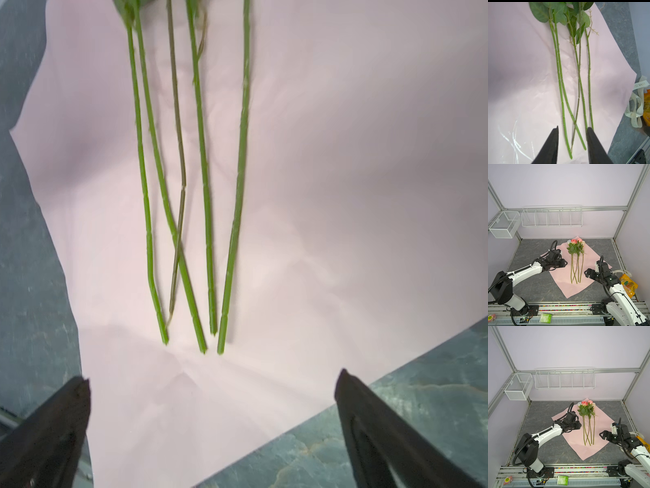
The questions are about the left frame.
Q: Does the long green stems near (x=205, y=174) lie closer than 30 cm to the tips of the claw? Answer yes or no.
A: yes
